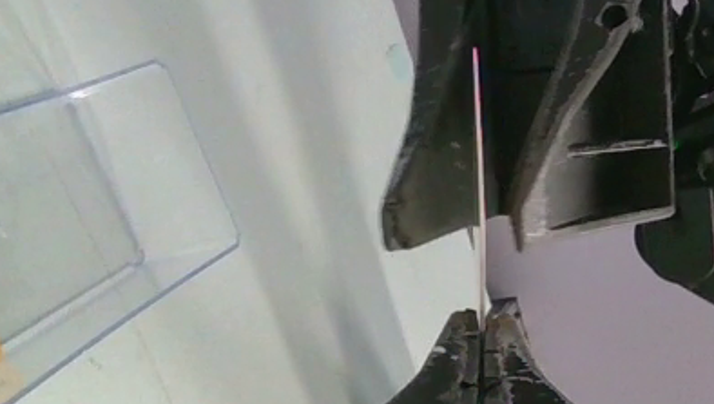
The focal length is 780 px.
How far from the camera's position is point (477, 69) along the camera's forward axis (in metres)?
0.250

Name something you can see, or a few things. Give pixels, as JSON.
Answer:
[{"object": "card", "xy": [479, 269]}]

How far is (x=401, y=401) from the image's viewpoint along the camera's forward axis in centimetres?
9.8

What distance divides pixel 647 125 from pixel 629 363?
660 mm

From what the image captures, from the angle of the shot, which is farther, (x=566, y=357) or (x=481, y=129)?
(x=566, y=357)

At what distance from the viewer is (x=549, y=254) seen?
829 mm

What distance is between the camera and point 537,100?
9.83 inches

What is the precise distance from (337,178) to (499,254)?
31.6cm

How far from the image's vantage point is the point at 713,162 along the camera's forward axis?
322mm

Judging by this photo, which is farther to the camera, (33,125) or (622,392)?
(622,392)

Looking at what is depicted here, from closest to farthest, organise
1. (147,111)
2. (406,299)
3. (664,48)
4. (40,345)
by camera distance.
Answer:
(664,48) < (40,345) < (147,111) < (406,299)

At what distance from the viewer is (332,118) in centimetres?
61.6

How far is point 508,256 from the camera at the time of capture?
2.799ft

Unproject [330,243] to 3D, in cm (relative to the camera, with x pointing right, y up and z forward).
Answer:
(-1.7, -3.0, 57.6)

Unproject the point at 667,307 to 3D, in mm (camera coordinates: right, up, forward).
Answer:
(330, -112, 785)

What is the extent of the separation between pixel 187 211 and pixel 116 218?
0.162 ft

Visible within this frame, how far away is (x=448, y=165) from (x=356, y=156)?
0.402 meters

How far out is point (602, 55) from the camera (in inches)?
8.46
